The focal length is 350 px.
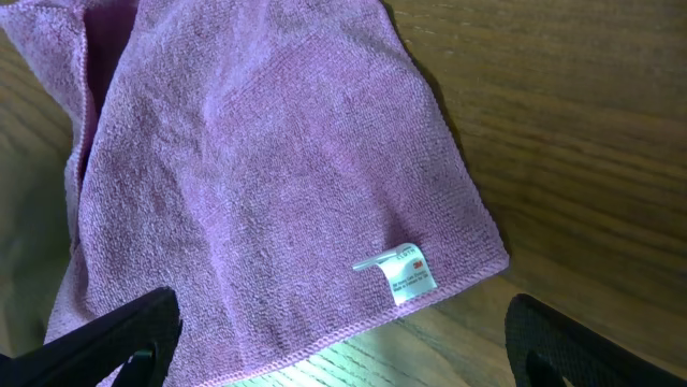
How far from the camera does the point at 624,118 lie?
131mm

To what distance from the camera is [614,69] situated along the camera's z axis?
0.134m

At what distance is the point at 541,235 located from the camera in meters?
0.136

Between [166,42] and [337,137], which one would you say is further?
[166,42]

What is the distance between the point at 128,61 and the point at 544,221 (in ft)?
0.773

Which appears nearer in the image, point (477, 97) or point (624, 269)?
point (624, 269)

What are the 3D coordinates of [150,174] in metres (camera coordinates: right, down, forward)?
(-0.111, -0.010, 0.202)

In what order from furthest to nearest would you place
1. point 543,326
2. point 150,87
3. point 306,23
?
point 150,87, point 306,23, point 543,326

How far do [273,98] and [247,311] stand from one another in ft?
0.368

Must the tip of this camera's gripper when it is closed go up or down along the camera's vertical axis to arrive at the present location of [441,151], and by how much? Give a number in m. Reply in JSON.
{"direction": "up", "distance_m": 0.053}

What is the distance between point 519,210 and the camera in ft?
0.458

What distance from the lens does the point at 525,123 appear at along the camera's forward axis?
0.468 feet

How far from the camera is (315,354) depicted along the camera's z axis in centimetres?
16.2

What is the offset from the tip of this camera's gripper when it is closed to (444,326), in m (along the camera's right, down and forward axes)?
(0.044, 0.021, 0.050)

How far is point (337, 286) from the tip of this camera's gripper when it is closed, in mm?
68

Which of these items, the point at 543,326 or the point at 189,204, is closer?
the point at 543,326

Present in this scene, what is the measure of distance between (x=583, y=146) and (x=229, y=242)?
16.9cm

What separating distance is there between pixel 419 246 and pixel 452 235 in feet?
0.048

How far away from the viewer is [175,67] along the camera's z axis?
211 millimetres

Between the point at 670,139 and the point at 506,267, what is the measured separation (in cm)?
7.4

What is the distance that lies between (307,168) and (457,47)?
89 mm

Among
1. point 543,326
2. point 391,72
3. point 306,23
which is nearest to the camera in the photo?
point 543,326

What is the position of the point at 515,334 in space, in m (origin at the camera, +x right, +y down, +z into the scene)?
(0.046, 0.038, 0.091)

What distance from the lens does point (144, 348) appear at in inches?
3.14

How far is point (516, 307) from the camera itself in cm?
9.1

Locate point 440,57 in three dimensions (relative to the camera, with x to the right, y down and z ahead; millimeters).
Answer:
(46, -61, 158)

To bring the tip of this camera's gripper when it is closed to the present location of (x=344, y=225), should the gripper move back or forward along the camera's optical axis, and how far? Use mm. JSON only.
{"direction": "forward", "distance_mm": 70}
